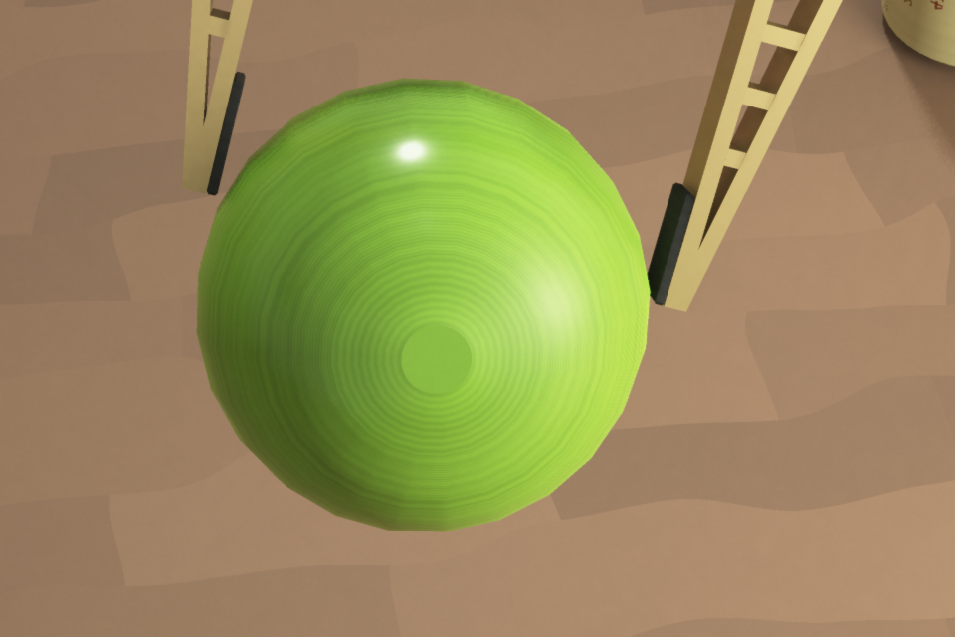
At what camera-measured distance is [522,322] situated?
0.343 metres

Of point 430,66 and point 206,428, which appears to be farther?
point 430,66

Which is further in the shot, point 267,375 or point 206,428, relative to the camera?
point 206,428

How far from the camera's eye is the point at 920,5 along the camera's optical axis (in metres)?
0.725

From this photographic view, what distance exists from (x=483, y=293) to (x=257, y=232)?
1.60 inches

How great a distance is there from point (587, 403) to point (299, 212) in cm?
5.9

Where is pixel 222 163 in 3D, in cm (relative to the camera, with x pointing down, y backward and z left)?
(-2.7, -36.7, 4.5)

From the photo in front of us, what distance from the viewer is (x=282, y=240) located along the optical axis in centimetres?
34.6

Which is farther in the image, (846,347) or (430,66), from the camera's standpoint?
(430,66)

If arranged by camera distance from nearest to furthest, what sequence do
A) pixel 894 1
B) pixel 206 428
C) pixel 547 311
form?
pixel 547 311 < pixel 206 428 < pixel 894 1

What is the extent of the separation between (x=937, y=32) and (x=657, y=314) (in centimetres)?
15.3

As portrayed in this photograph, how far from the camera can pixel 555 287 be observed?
0.345 meters

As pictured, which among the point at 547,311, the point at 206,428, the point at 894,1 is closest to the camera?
the point at 547,311

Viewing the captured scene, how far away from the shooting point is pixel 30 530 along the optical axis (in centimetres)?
62.8

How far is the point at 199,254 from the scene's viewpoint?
27.55 inches

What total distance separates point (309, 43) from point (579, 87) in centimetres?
10.3

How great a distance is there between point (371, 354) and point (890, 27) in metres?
0.454

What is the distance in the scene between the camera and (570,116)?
0.735 meters

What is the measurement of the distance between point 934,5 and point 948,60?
23mm

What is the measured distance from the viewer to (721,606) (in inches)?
23.58

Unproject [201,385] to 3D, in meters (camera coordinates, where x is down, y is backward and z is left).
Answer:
(0.021, -0.662, 0.088)

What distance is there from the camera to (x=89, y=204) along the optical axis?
2.354ft

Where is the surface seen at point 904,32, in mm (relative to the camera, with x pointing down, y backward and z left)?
(-102, -740, -152)
